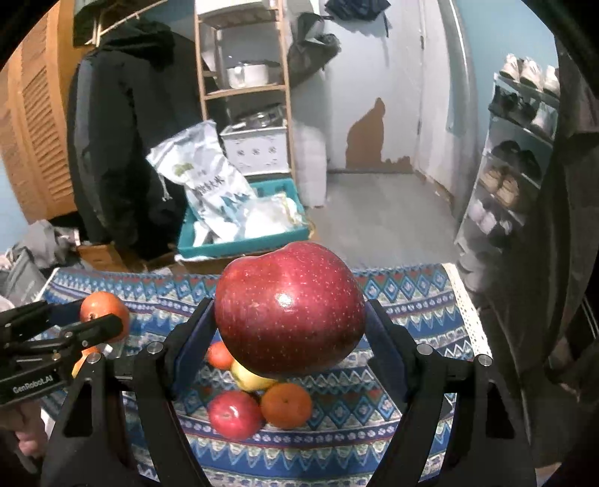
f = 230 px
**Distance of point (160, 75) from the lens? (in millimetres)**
Depth: 537 millimetres.

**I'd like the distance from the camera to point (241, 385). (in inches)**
I'd estimate 10.4 inches.

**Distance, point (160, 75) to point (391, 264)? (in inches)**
I get 46.0 inches.

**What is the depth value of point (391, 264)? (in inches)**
It's about 36.7 inches away.

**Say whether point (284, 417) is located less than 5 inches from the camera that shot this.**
no

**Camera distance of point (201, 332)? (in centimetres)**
I'd say 8.8 centimetres.

